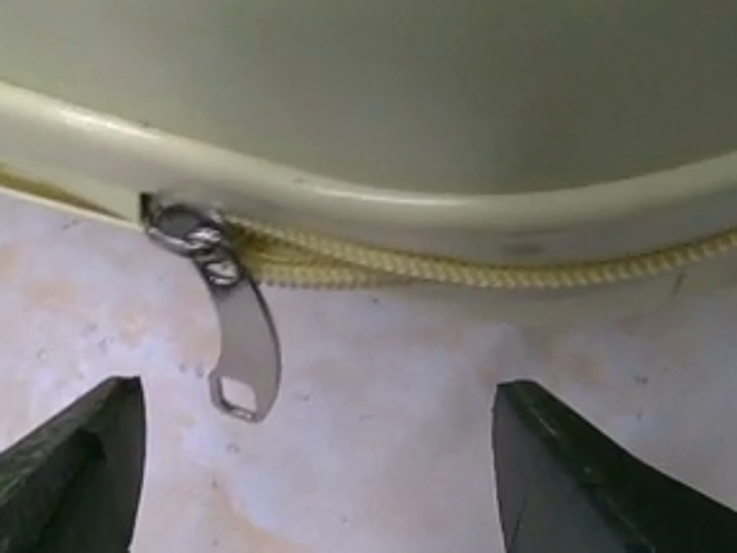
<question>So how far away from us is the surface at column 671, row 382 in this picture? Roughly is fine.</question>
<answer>23 centimeters</answer>
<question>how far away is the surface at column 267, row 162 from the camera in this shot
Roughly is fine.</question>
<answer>11 centimeters</answer>
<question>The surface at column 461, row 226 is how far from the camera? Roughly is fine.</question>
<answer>11 centimeters</answer>
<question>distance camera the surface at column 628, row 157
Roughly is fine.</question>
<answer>10 centimeters</answer>
